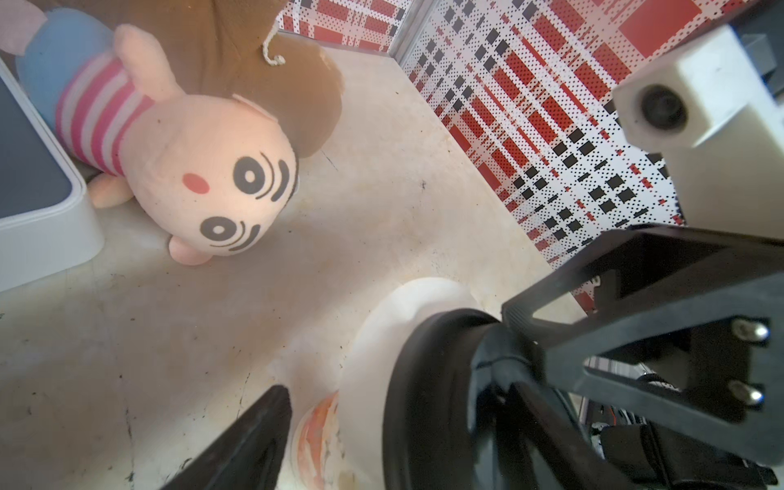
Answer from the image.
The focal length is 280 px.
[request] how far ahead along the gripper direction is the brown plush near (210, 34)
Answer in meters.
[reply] Around 0.20 meters forward.
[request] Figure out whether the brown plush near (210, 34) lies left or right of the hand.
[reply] My answer: left.
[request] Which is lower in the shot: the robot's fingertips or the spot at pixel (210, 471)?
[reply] The spot at pixel (210, 471) is lower in the shot.
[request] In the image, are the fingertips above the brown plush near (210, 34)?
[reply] No.
